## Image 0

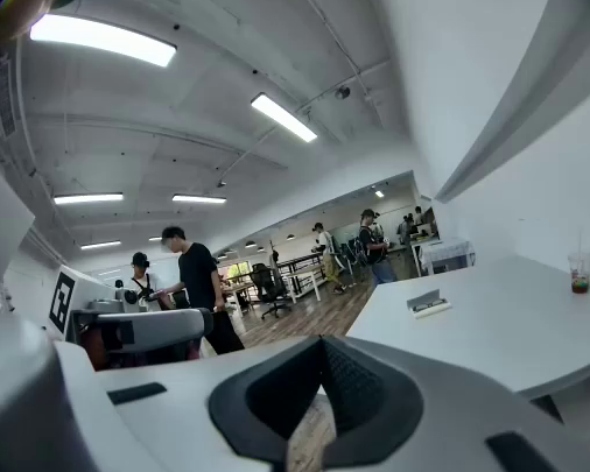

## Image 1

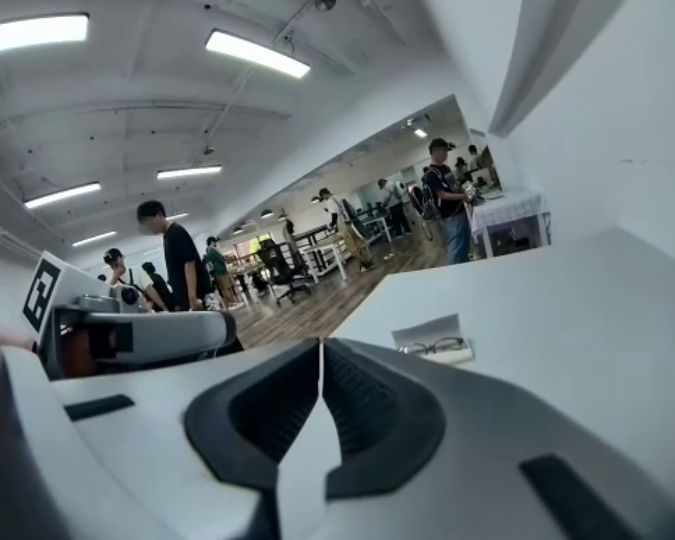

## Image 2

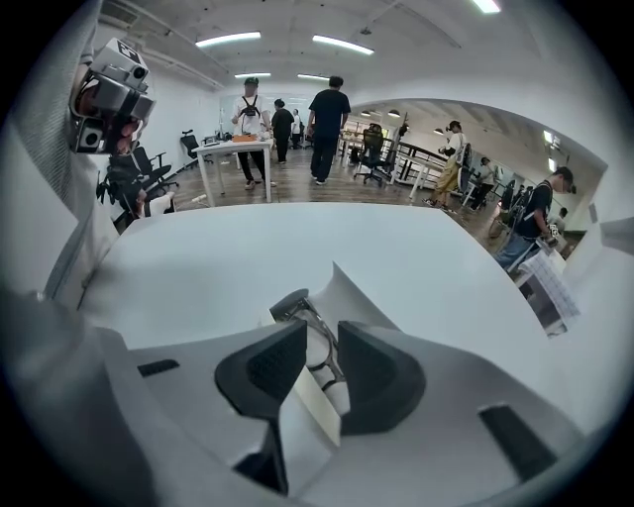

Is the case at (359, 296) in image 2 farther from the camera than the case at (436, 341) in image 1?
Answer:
No
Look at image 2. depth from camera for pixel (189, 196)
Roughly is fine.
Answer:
About 1.9 meters
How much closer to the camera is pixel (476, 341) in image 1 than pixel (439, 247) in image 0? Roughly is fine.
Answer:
1.3 meters
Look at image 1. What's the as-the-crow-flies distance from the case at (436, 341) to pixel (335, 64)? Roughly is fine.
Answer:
About 3.7 meters
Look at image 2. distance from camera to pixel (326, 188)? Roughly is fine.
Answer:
About 2.5 meters
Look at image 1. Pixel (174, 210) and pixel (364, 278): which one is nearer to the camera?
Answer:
Pixel (364, 278)
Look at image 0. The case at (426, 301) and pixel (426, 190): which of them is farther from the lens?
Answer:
Pixel (426, 190)
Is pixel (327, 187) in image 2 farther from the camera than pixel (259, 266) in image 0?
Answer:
No
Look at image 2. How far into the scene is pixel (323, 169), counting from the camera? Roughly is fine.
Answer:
About 2.4 meters
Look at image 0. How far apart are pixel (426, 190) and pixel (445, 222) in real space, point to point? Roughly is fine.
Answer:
About 0.7 meters
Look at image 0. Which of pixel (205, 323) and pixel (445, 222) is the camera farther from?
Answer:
Pixel (445, 222)
